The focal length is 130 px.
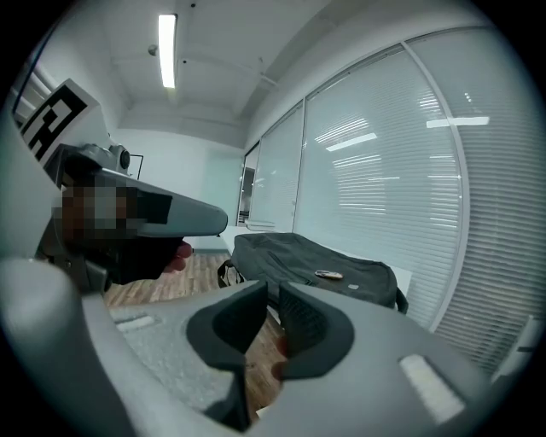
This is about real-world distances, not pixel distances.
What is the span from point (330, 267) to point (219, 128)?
3.611 m

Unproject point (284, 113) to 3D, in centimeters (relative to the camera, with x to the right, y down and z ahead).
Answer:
(15.2, -144.7, 148.4)

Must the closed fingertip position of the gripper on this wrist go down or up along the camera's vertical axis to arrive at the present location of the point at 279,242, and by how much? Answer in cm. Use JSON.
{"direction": "down", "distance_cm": 3.6}

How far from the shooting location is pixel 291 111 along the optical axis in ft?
4.562

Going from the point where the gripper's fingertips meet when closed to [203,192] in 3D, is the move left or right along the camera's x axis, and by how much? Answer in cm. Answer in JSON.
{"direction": "left", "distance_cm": 156.4}

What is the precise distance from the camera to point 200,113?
2.382m

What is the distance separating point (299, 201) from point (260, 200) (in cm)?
86.6

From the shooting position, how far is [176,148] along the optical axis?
2.243m

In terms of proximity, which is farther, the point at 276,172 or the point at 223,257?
the point at 223,257

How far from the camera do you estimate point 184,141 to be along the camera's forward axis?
2.312m

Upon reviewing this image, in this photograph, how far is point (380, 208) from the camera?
1.852 feet

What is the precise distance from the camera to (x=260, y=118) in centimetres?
230.4

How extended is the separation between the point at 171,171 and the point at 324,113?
298.7 cm

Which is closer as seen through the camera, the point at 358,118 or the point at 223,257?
the point at 358,118

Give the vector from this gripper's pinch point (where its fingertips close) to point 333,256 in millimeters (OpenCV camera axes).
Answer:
(218, 84, 314)

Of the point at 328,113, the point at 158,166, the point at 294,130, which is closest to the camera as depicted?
the point at 328,113

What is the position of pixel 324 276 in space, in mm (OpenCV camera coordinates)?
(130, 148, 298)

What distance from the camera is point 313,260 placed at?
0.405 metres

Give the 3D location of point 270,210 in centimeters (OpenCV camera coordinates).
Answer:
(-4.4, -9.3, 161.0)

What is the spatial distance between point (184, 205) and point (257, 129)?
9.745 ft

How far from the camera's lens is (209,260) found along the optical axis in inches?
94.08

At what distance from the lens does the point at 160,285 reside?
126.8cm

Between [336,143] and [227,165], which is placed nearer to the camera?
[336,143]

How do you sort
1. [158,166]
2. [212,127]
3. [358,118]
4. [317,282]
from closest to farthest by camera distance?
[317,282]
[358,118]
[158,166]
[212,127]

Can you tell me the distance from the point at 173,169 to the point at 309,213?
2938 mm

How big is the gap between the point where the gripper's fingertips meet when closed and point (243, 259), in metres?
0.225

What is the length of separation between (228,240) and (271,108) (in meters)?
2.387
